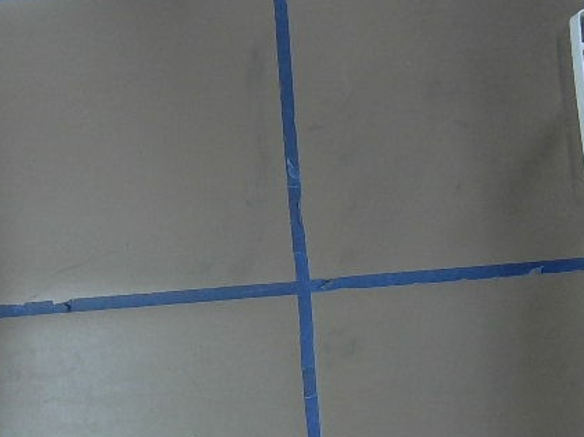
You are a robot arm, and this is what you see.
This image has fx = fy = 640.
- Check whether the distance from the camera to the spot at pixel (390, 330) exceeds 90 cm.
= no
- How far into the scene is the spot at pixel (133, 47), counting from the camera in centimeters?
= 49.3
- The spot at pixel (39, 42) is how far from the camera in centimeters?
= 49.0
